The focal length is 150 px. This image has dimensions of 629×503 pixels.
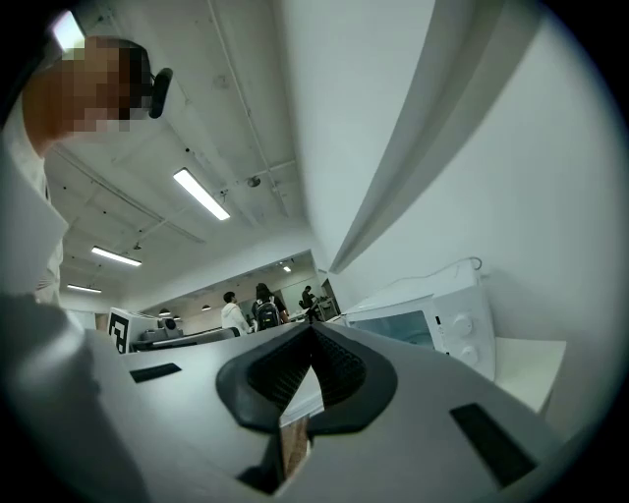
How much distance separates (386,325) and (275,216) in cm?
364.8

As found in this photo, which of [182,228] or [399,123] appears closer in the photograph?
[399,123]

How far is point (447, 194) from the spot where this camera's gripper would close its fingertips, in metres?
0.639

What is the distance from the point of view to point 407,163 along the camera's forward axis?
0.537 metres

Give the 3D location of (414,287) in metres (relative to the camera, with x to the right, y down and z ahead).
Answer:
(0.305, 0.113, 0.403)

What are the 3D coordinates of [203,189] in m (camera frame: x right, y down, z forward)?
(-1.514, -0.838, 1.646)

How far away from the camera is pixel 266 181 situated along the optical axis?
8.241 feet

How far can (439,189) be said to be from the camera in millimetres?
443

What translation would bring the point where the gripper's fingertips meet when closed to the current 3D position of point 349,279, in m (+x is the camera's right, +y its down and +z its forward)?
(0.567, 0.424, 2.290)

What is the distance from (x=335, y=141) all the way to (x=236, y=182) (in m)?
2.165

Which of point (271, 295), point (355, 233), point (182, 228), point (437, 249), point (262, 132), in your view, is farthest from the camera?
point (182, 228)

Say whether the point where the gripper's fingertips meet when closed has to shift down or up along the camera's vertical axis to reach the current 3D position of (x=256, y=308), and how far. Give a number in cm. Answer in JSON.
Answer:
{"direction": "down", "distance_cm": 77.3}

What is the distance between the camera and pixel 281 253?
3.527 meters

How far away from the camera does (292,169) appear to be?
231.5 centimetres

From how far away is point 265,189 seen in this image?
107.83 inches

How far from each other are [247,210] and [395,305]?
3338 millimetres

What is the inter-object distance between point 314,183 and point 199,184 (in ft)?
4.934

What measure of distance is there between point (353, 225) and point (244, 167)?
2.153 metres

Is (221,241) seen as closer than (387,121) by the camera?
No

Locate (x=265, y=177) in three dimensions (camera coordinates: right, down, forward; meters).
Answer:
(-0.884, -1.309, 2.405)

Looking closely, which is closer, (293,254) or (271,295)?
(271,295)

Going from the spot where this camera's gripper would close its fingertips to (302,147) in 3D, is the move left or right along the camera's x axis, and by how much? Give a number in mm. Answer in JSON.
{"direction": "left", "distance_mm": 149}

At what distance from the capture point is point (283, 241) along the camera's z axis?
3.604m

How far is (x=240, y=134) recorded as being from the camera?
1.589m

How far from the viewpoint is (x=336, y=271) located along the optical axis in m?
3.123

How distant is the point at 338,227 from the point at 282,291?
423.7 cm

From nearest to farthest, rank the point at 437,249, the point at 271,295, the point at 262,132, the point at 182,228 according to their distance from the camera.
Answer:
the point at 437,249, the point at 262,132, the point at 271,295, the point at 182,228
